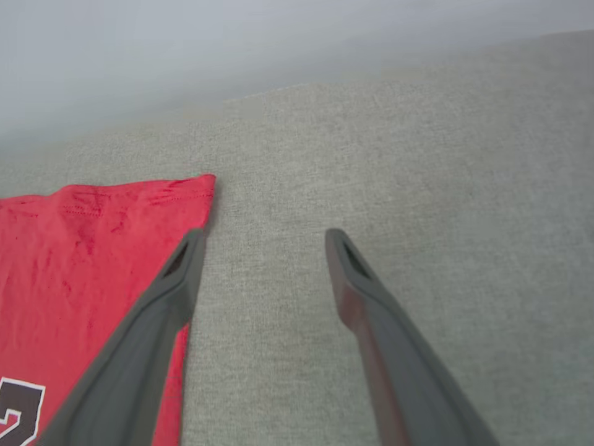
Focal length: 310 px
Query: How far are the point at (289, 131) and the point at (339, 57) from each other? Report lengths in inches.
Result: Approx. 8.0 in
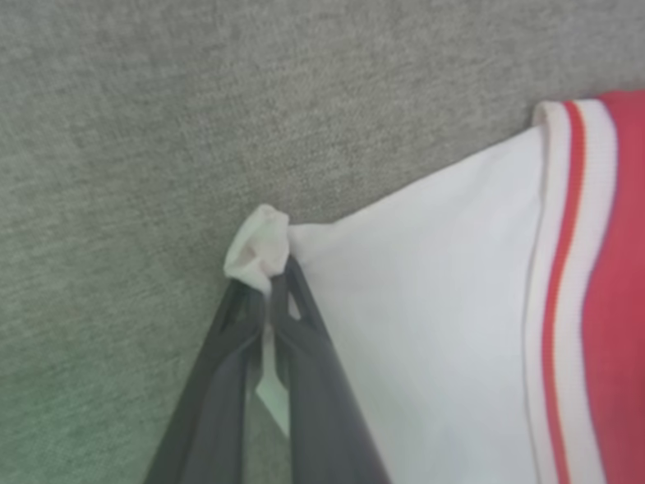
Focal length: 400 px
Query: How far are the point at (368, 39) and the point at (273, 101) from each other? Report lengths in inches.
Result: Approx. 1.0 in
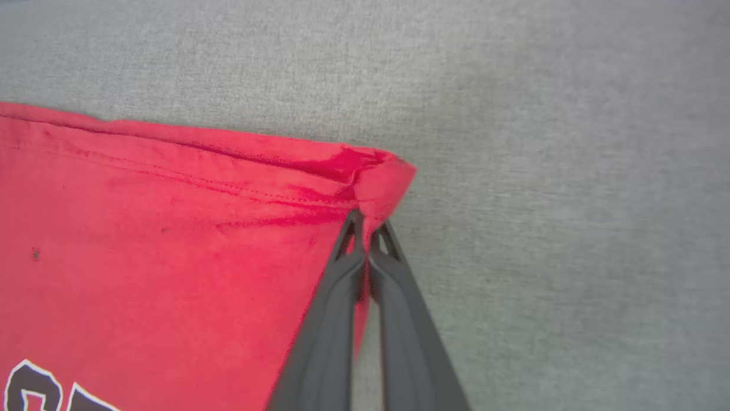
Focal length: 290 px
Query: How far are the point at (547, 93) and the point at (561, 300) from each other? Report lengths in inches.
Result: Approx. 4.3 in
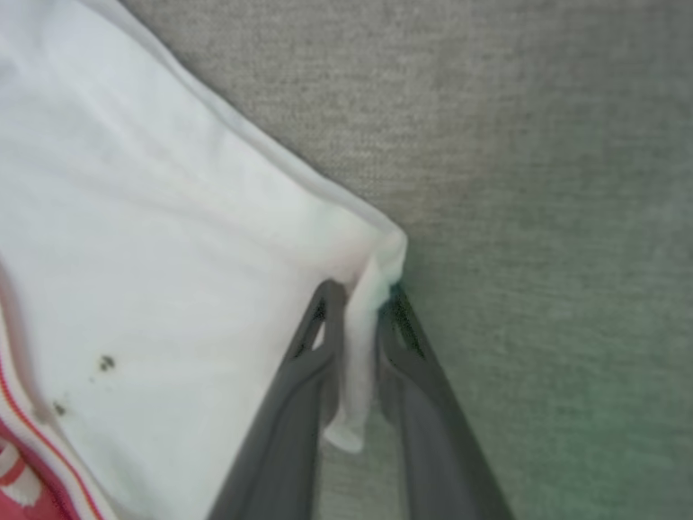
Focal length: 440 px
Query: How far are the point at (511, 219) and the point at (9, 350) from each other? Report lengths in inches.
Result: Approx. 5.3 in
